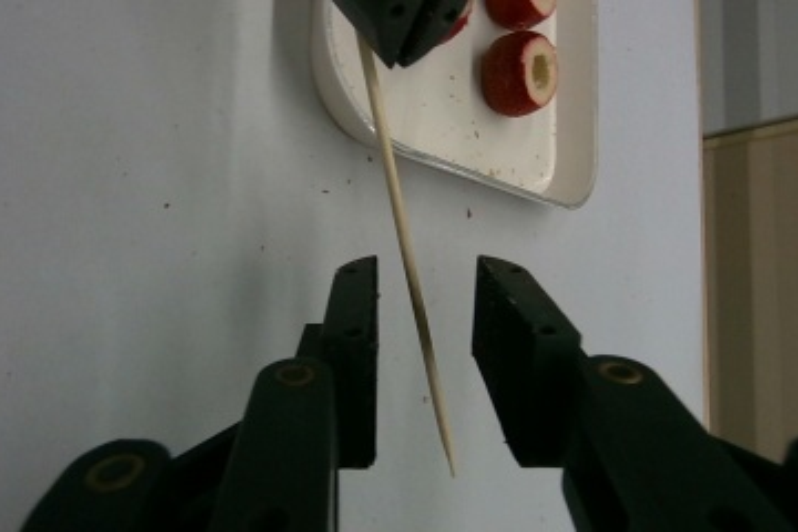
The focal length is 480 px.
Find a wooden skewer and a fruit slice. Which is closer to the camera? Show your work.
Wooden skewer: at (375, 103), depth: about 9.8 cm
Fruit slice: at (519, 60), depth: about 17.3 cm
Comparison: 9.8 < 17.3
Answer: wooden skewer
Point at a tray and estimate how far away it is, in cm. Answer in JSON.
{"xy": [530, 154], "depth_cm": 21.2}
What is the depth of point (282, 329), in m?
0.130
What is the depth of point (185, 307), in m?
0.112
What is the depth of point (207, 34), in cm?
11.8
